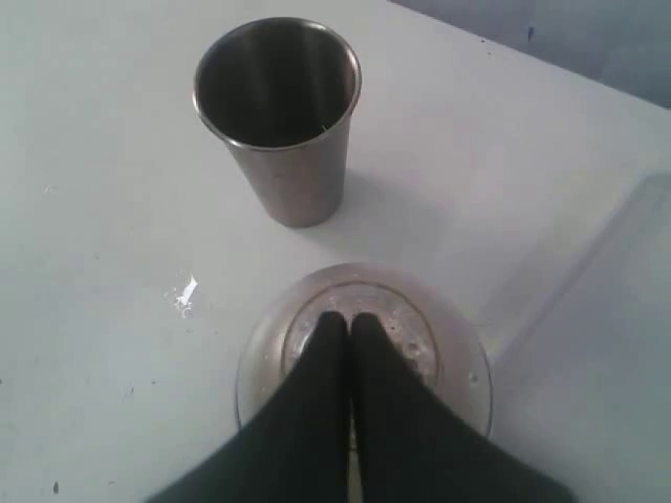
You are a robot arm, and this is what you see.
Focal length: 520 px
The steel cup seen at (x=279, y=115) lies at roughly 0.352 m from the camera.
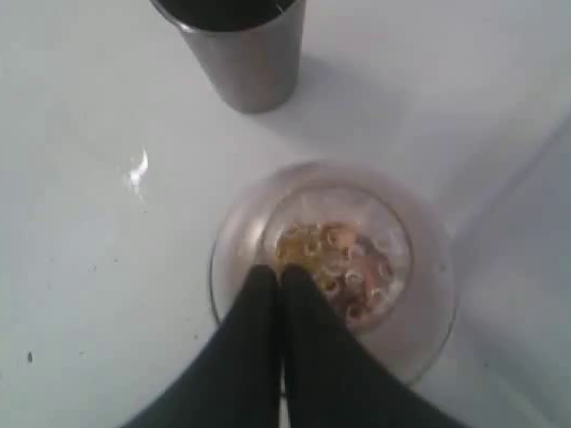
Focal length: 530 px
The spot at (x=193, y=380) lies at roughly 0.073 m from the camera.
